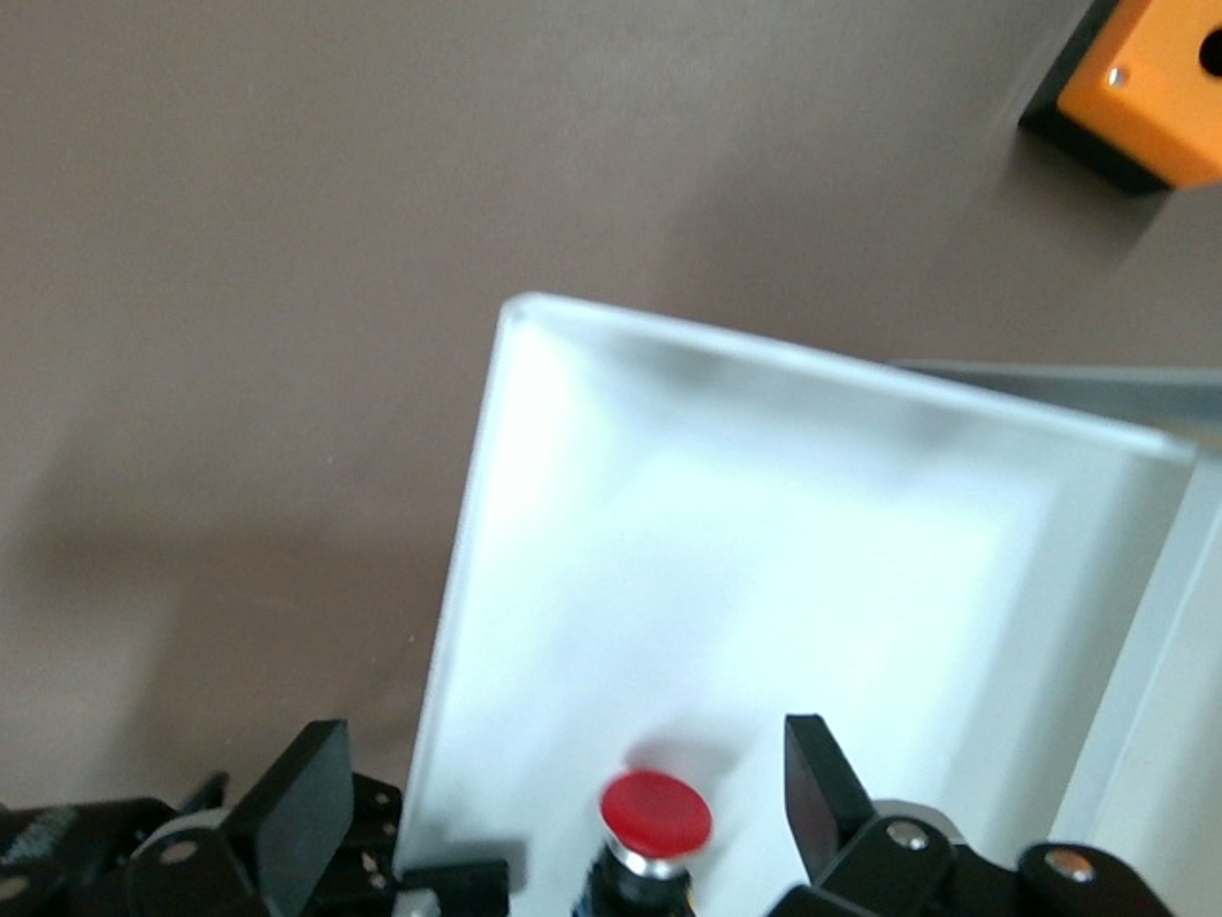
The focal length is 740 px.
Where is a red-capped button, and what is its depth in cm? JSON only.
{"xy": [655, 812], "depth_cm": 24.1}
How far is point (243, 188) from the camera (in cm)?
37.1
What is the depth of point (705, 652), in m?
0.239
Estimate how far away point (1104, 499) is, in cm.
22.9
